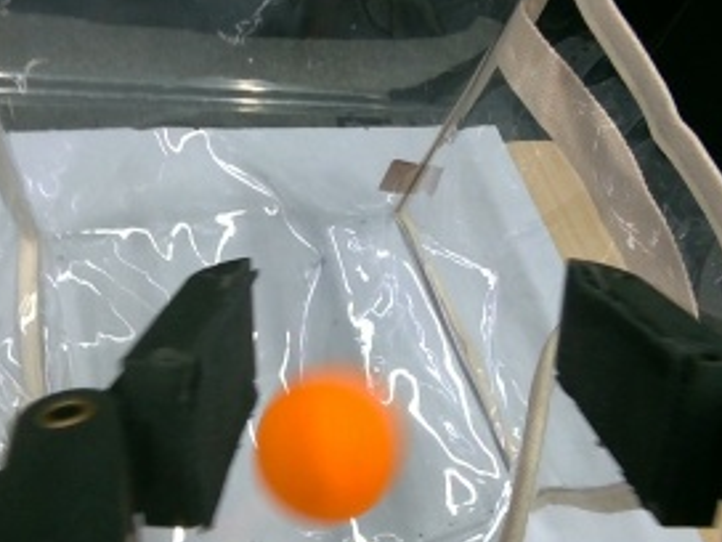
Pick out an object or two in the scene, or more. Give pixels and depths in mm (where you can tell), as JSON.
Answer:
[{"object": "bag", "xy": [649, 120], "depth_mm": 186}, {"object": "blurred orange ball", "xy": [327, 450]}]

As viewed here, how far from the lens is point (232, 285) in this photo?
0.293 ft

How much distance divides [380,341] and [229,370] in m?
0.265

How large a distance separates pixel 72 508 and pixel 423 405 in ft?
0.955

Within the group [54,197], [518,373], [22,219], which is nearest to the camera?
[22,219]

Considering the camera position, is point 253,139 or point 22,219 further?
point 253,139

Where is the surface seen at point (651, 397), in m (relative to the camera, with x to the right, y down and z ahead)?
(0.038, 0.017, 0.076)

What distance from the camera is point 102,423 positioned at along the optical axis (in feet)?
0.210

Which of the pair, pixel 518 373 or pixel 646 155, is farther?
pixel 518 373

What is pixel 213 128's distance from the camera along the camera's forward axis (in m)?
0.376

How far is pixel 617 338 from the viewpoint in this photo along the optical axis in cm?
8.3

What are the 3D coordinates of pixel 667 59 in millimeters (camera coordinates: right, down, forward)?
(682, -469, 1274)

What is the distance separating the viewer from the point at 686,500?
75mm

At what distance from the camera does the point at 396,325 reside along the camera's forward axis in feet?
1.160

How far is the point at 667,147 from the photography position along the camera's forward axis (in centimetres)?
18.2

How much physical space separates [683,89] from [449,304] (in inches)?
48.56

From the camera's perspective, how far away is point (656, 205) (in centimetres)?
21.2

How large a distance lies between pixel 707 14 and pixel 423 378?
1218 mm
